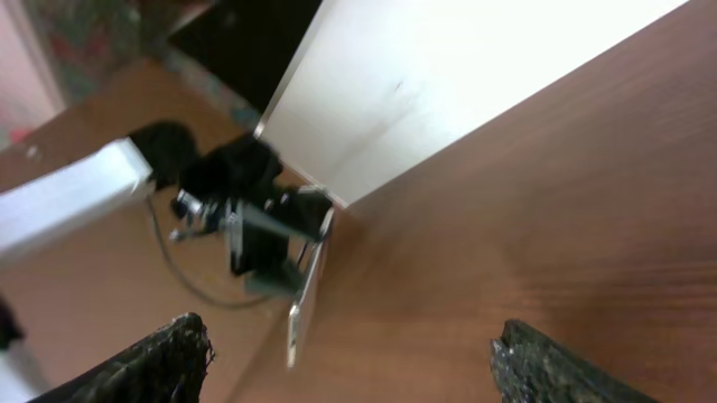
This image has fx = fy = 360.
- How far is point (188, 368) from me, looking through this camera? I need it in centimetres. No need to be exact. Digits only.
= 8
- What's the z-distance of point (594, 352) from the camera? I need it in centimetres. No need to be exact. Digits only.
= 25
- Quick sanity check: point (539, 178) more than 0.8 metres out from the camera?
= no
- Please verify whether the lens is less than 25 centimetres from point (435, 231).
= no
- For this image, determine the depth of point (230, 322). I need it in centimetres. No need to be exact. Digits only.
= 95
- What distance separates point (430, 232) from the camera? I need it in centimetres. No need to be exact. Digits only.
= 58
